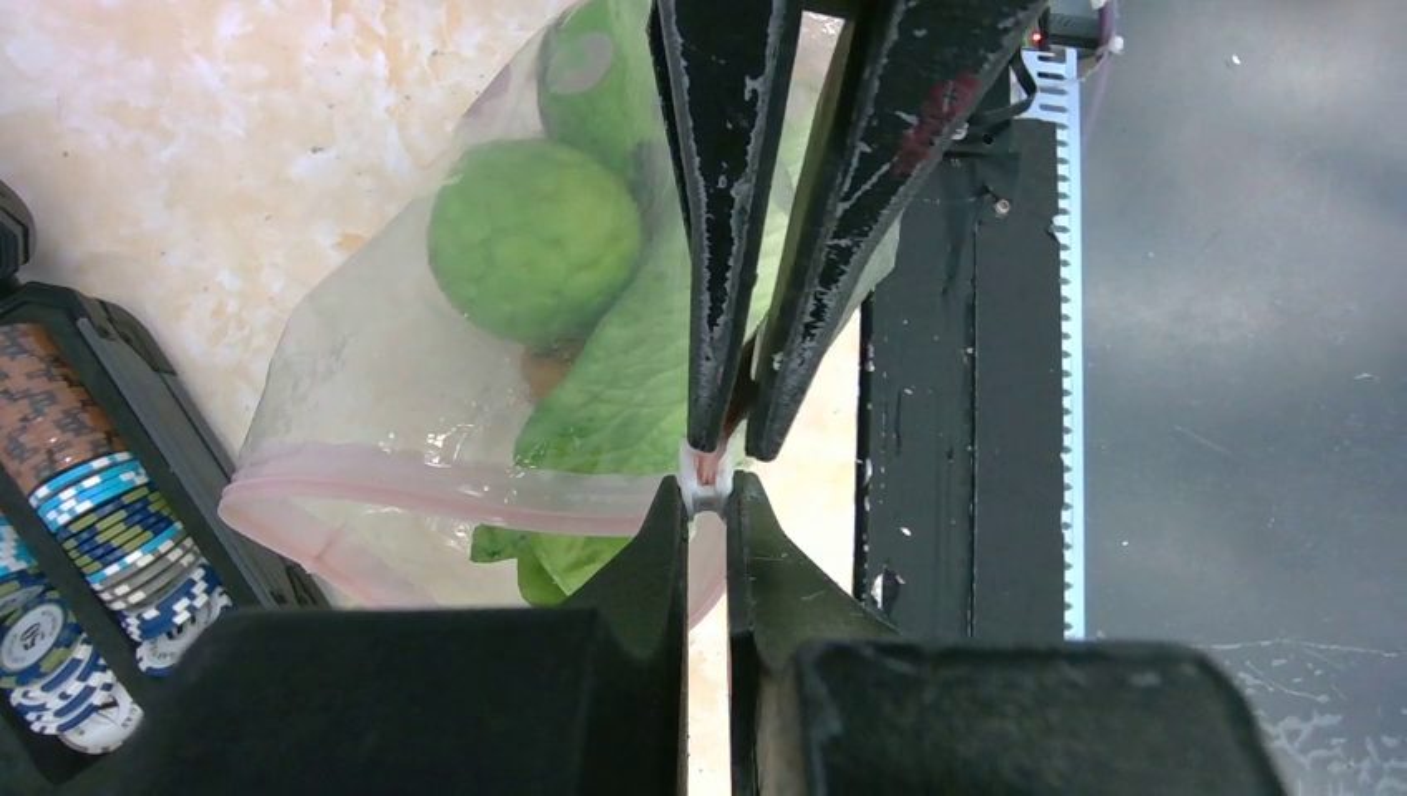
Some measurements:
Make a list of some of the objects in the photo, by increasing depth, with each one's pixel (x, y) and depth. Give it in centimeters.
1. poker chip: [155, 581]; 29.2 cm
2. poker chip: [158, 655]; 29.4 cm
3. poker chip: [116, 715]; 30.0 cm

